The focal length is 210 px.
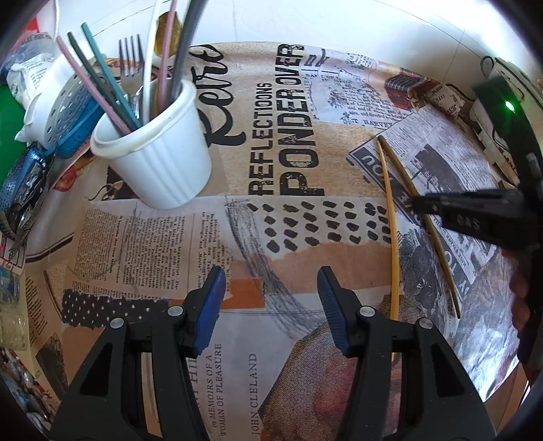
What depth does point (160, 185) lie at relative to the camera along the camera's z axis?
144mm

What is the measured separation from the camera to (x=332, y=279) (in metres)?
0.10

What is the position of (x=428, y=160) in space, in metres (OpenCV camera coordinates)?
(0.203, -0.076, 0.208)

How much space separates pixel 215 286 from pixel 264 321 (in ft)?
0.20

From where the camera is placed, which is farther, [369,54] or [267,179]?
[369,54]

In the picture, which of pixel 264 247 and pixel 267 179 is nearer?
pixel 264 247

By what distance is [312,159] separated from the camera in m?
0.20

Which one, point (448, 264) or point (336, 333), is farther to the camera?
point (448, 264)

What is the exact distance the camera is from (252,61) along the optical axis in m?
0.27

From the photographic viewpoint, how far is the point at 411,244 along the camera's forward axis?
163 millimetres

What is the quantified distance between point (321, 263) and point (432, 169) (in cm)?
19.5

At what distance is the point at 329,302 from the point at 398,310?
9.5 centimetres

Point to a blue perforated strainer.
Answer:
(76, 137)

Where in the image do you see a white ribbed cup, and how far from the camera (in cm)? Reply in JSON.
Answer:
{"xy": [163, 159], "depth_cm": 12.5}

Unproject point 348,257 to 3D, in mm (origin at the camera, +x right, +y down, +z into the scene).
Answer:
(62, 32, 159)

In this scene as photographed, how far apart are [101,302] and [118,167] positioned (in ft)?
0.42

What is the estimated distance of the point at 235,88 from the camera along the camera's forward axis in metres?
0.27

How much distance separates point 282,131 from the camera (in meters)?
0.22

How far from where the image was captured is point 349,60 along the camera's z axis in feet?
0.81

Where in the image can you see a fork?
[131,58]
